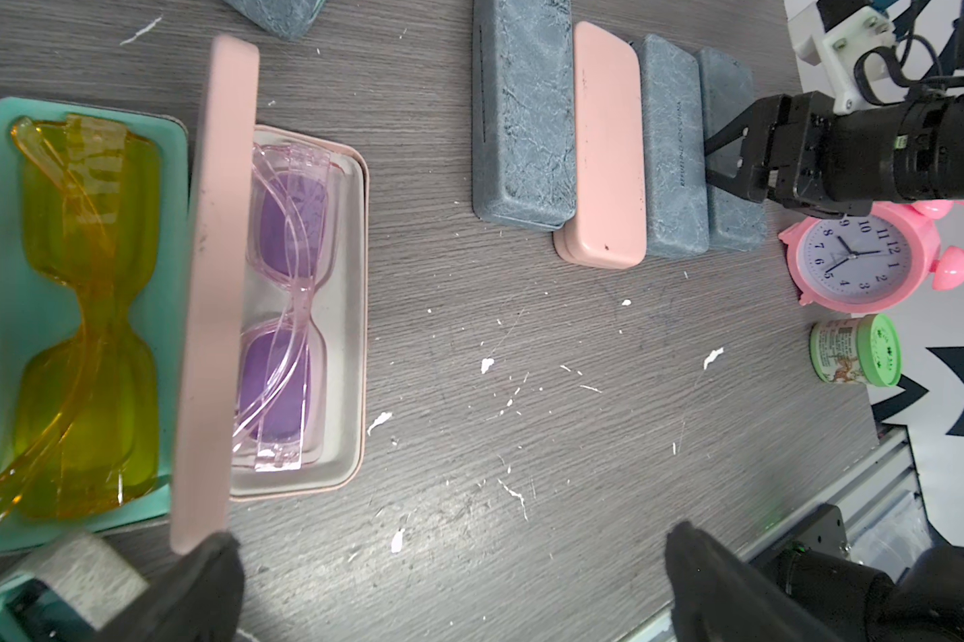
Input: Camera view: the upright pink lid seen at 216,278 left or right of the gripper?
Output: Left
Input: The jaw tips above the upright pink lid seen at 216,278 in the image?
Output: No
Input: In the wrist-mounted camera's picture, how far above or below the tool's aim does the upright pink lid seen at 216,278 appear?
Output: Up by 3.1 centimetres
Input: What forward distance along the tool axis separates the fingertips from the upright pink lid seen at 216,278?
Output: ~6.7 centimetres
